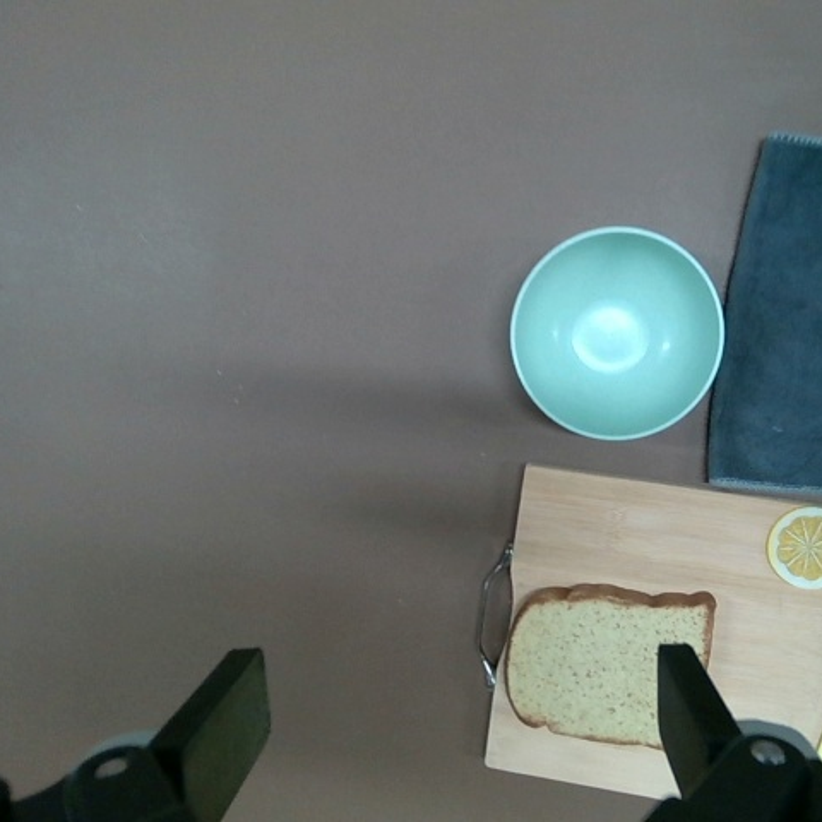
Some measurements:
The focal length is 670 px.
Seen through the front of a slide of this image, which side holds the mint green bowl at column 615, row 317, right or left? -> Right.
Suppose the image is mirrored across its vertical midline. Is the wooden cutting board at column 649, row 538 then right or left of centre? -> Left.
